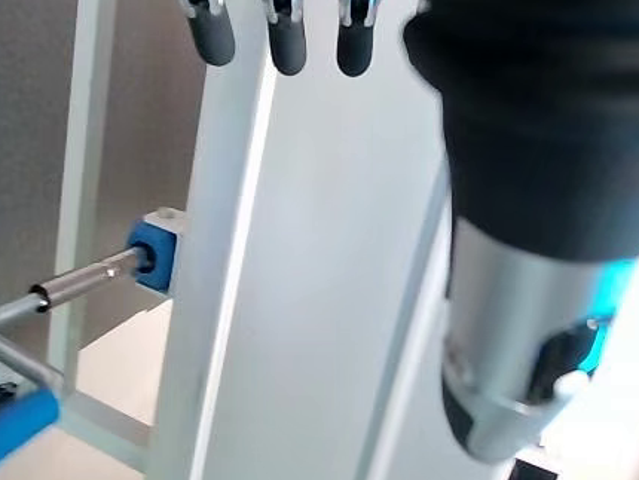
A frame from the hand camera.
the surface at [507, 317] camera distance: 7.3 cm
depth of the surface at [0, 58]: 53.7 cm
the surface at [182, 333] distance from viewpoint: 33.5 cm
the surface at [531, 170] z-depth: 5.9 cm
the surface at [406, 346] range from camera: 24.3 cm
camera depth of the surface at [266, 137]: 26.2 cm
